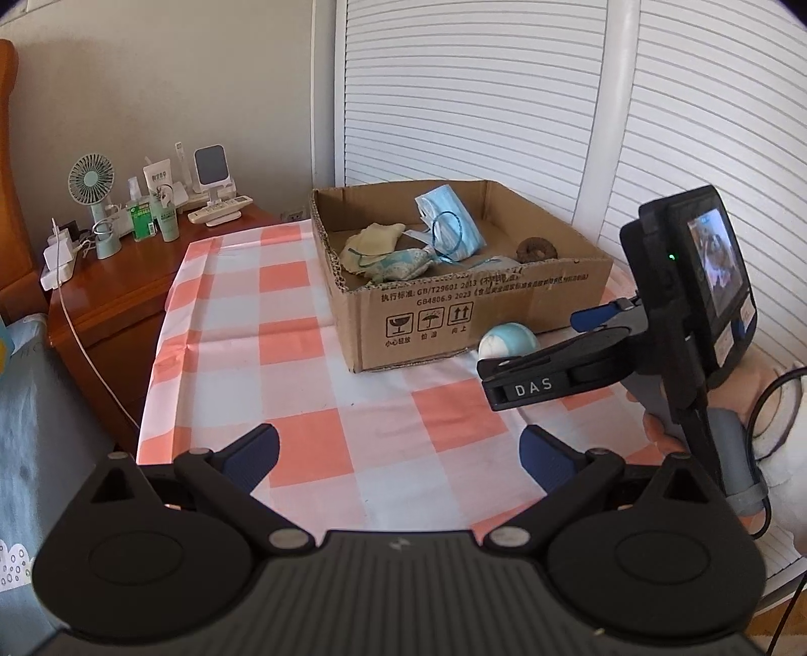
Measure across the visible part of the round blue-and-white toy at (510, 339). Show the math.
Real size ≈ 4.4 cm
Endpoints: (479, 343), (536, 337)
Size in the image = √((536 − 479)² + (343 − 337)²) = 57 px
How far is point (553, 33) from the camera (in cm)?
42.2
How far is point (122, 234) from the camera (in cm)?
61.4
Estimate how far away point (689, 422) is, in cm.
12.8
